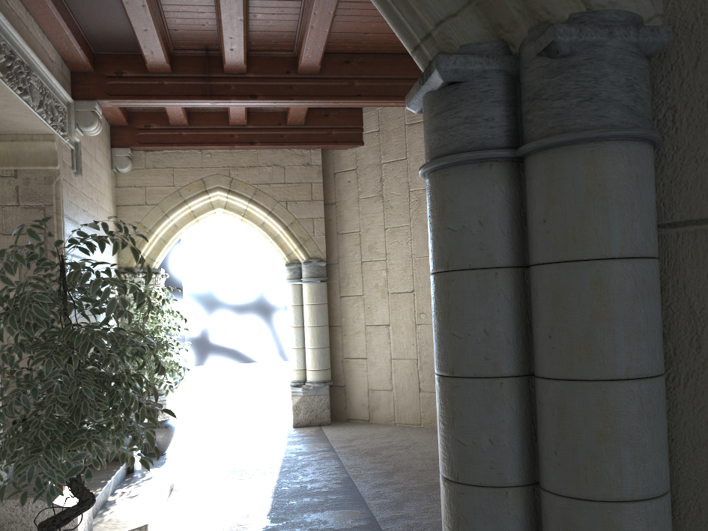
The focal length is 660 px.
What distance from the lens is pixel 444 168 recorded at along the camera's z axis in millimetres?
1468

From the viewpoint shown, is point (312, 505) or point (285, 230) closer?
point (312, 505)

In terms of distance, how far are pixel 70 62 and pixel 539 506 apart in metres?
4.87

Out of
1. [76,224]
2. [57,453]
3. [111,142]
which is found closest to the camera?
[57,453]

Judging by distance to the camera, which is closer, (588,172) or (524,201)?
(588,172)

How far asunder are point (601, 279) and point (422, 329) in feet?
17.7

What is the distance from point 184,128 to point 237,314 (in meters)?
2.79

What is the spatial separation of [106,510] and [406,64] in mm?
4085

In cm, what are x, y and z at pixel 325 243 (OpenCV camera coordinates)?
(-31, -24, 736)

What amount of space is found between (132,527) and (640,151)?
317 centimetres

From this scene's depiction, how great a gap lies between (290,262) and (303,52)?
263 centimetres

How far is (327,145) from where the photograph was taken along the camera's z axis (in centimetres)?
703

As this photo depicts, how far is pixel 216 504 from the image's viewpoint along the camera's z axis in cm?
418

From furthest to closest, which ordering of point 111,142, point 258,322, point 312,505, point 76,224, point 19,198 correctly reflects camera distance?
point 258,322, point 111,142, point 76,224, point 19,198, point 312,505

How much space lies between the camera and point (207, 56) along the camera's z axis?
5406 millimetres

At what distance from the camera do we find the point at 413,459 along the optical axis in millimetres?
5193

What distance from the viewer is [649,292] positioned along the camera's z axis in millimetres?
1290

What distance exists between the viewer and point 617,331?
1.26 meters

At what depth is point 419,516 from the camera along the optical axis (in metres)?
3.76

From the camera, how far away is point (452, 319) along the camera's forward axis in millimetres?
1445

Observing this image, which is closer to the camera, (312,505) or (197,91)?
(312,505)

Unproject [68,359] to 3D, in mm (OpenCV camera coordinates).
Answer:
(-1115, 366, 2569)

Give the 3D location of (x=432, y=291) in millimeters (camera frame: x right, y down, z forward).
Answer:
(180, 61, 1520)
